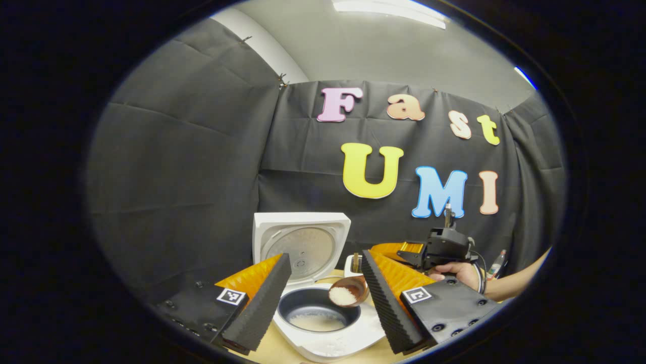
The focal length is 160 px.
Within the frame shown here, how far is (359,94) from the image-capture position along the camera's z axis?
0.95 meters

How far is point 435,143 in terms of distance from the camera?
776 mm

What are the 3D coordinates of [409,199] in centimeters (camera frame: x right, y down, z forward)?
(47.1, 10.2, 78.8)

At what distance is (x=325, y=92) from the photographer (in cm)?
100.7

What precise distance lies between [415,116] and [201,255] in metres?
1.50

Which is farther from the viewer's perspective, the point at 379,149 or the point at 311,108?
the point at 311,108

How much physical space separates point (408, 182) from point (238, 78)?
1204 mm

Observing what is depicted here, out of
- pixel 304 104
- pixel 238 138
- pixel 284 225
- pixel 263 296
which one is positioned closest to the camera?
pixel 263 296

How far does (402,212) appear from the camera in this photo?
2.594 ft

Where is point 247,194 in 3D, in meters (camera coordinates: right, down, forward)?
(-0.447, 0.073, 0.870)

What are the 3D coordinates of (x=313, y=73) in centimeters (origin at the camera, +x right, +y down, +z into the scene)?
(-18.4, -219.4, 220.8)

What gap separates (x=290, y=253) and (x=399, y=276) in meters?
0.31

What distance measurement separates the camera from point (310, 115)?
99.8 centimetres

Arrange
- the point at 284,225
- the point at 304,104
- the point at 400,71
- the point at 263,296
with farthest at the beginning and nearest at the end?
the point at 400,71, the point at 304,104, the point at 284,225, the point at 263,296

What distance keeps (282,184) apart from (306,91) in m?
0.81

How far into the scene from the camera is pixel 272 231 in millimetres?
292

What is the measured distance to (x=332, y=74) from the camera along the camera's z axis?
216.6 centimetres

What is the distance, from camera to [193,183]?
0.53m

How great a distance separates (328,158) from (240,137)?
21.01 inches

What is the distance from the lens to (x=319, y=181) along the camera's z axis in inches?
35.82

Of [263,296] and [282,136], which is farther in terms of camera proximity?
[282,136]

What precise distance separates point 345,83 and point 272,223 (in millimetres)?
1200

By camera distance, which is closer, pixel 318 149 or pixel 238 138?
pixel 238 138
